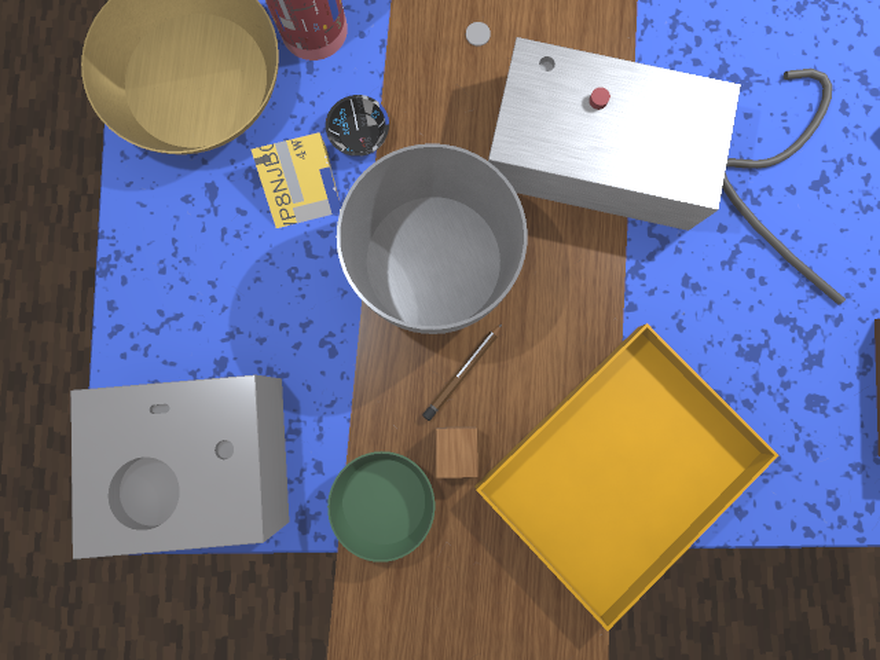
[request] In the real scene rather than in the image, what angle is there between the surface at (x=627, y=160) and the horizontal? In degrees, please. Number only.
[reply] 0
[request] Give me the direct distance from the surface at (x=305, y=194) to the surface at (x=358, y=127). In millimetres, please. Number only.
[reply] 71
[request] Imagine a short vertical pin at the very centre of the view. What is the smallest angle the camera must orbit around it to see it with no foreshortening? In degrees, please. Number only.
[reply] 83
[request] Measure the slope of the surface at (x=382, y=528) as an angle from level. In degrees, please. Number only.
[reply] 0
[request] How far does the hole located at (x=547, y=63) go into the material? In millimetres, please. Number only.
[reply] 7
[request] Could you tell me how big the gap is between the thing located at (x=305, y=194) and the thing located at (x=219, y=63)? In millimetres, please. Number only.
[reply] 13
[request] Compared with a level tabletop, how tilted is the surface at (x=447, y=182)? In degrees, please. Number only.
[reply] 81
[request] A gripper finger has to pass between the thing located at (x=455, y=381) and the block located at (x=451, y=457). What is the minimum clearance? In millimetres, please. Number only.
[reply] 7
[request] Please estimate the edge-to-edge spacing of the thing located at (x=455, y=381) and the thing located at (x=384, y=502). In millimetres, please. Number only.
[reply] 33
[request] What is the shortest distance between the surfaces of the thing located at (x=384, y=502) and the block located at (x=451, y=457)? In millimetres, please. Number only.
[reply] 6
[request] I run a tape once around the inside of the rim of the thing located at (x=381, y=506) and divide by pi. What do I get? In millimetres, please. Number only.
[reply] 75
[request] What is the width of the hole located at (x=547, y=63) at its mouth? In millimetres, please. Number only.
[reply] 12
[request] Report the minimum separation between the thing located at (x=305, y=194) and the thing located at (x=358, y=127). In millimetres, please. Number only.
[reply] 4
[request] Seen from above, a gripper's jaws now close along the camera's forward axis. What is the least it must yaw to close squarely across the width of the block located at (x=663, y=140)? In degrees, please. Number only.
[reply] 13
